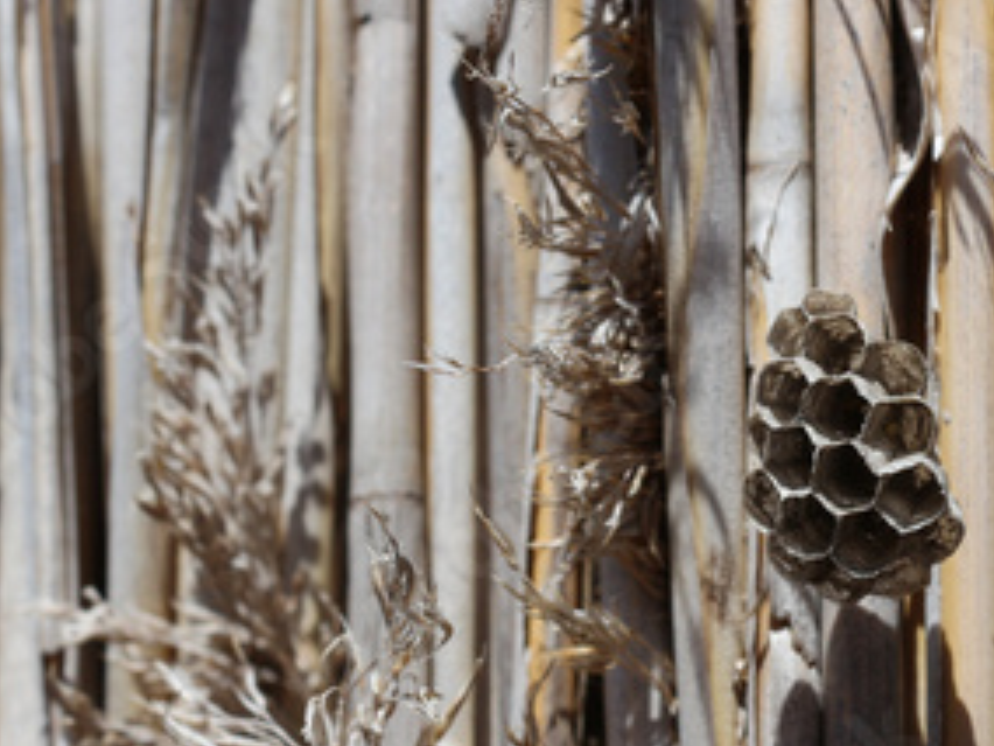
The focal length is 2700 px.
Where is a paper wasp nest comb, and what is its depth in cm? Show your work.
Location: (848, 457)
Edges: (810, 292), (880, 593)
Size in the image = √((880 − 810)² + (593 − 292)²) = 309 px
True size ≈ 2.6 cm
Depth = focal length × true size ÷ size in the image = 2700 × 2.6 ÷ 309 = 22.7 cm
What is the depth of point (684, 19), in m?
0.248
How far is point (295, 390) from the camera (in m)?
0.289
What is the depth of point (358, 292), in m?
0.282
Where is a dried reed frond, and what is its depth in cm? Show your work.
Location: (596, 337)
Edges: (568, 78), (635, 572)
Size in the image = √((635 − 568)² + (572 − 78)²) = 499 px
True size ≈ 4.7 cm
Depth = focal length × true size ÷ size in the image = 2700 × 4.7 ÷ 499 = 25.4 cm
